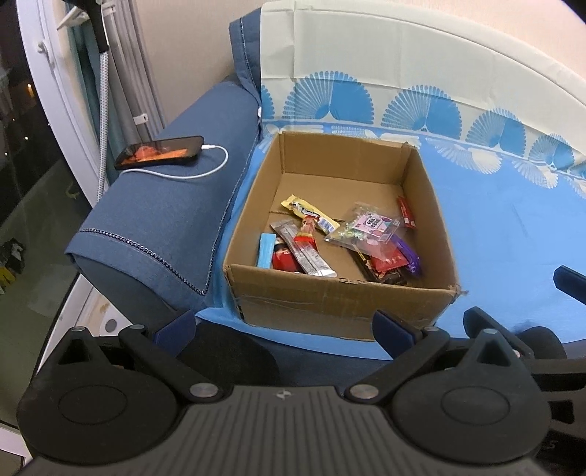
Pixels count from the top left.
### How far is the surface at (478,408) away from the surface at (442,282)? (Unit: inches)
11.8 in.

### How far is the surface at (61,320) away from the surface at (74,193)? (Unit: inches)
20.9 in.

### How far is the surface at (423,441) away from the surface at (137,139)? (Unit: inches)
38.9 in.

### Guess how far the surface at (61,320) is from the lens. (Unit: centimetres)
74.4 cm.

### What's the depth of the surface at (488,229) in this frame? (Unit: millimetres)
473 mm.

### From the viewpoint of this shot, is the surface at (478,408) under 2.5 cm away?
No.

